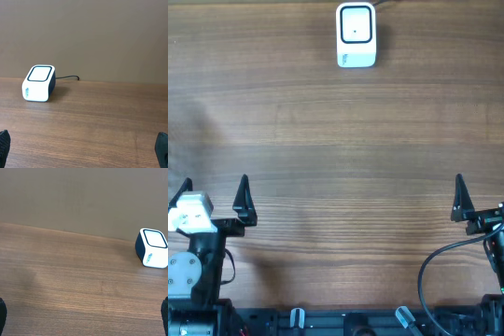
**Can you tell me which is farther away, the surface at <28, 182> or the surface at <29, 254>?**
The surface at <28, 182> is the farther one.

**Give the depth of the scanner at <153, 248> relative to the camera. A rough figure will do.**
It's about 0.46 metres away.

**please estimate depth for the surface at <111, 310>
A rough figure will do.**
It's 0.31 metres away.

